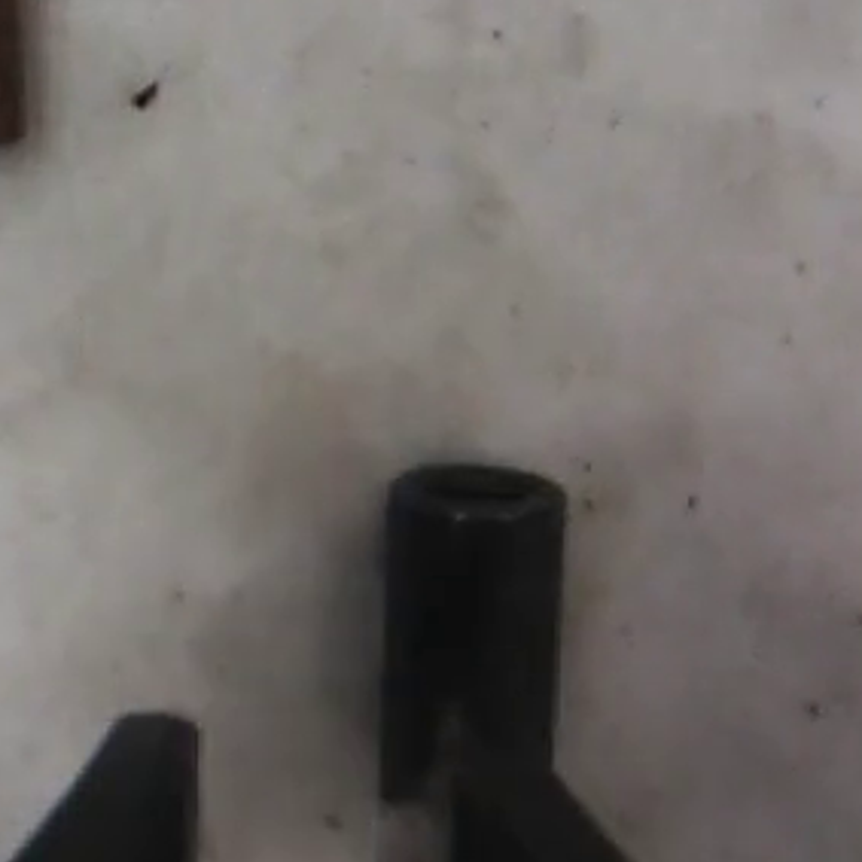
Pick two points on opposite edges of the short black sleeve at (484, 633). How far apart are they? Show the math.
Real size: about 1.7 cm
Edges: (386, 632), (559, 635)
Apparent size = sqrt((559 - 386)^2 + (635 - 632)^2) = 173 px
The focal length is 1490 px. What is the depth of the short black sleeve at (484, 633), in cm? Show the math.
Depth = focal length * real size / apparent size = 1490 * 1.7 / 173 = 14.6 cm
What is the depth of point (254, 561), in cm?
15.5
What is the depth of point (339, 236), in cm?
15.0
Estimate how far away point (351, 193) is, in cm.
14.9
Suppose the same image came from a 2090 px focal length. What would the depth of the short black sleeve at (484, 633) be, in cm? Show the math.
Depth = focal length * real size / apparent size = 2090 * 1.7 / 173 = 20.5 cm
